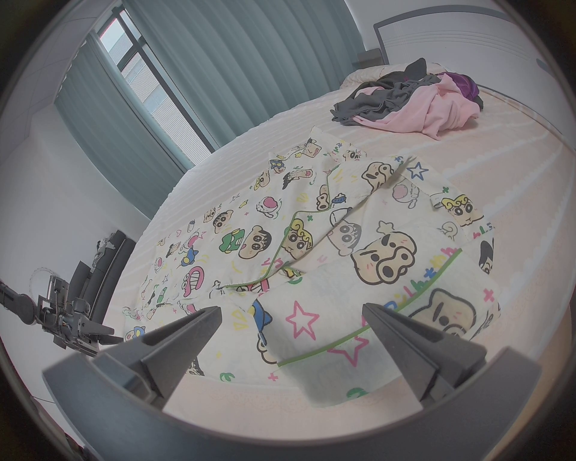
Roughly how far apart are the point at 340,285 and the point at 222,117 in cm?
168.9

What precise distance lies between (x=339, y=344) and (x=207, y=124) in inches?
70.43

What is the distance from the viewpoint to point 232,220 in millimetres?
281

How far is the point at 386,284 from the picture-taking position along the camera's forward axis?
0.303 feet

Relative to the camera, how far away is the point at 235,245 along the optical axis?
236 mm

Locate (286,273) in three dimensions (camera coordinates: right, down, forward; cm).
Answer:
(-0.1, 4.5, 16.1)

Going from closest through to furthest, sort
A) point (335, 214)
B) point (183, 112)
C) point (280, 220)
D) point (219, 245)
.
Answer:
point (335, 214), point (280, 220), point (219, 245), point (183, 112)

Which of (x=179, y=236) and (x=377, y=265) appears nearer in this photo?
(x=377, y=265)

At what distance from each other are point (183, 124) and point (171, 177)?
2.123ft

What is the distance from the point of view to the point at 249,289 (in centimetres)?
16.9

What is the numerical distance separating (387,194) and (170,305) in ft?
1.119

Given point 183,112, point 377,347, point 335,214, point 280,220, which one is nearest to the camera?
point 377,347

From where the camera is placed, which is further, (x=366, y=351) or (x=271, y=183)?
(x=271, y=183)

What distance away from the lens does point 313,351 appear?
9.1cm

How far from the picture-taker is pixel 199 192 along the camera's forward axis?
54.3 cm

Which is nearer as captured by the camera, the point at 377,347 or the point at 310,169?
the point at 377,347

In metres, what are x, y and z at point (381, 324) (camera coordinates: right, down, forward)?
(0.048, 0.048, 0.065)

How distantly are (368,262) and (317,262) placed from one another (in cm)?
6.3

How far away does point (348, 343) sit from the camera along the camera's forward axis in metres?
0.084

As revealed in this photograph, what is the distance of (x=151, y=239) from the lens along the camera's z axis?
0.528m

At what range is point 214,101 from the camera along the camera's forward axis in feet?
3.531

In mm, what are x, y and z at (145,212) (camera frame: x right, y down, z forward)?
(-2215, -279, 1880)

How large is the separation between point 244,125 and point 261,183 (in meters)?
1.380
